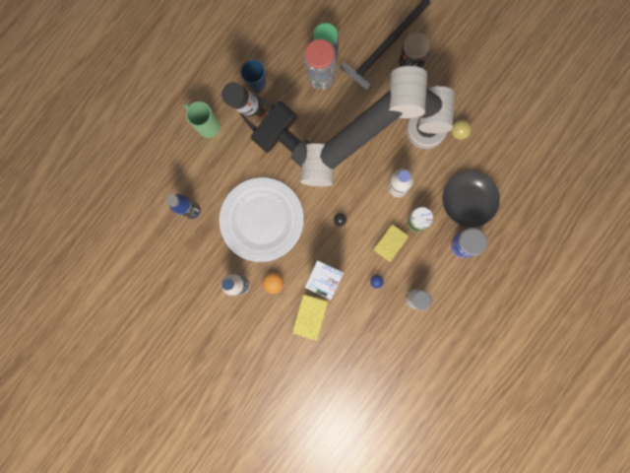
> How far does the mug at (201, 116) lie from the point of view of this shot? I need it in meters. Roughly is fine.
I'd estimate 1.5m.
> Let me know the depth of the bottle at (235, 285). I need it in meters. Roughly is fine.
Around 1.3m.
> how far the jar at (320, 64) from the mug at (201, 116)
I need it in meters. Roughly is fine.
Somewhere around 0.4m.
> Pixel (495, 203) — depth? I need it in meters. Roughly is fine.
Around 1.4m.
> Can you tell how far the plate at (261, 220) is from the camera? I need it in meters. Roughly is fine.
The depth is 1.4m.
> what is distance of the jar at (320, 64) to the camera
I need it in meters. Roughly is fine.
The jar at (320, 64) sits about 1.3m away.
